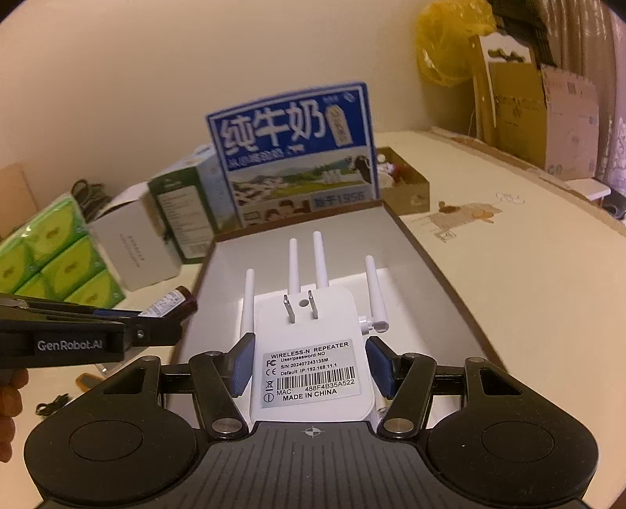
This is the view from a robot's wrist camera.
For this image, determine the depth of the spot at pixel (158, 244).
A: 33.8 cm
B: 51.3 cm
B: 51.3 cm
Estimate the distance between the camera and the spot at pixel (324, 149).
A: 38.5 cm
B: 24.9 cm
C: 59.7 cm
A: 38.5 cm
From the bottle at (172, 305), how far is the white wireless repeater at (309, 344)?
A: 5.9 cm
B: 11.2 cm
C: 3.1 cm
B: 11.2 cm
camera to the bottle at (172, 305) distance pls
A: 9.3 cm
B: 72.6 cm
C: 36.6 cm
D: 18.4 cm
D: 18.4 cm
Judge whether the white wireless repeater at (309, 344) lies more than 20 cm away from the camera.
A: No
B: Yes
A: No
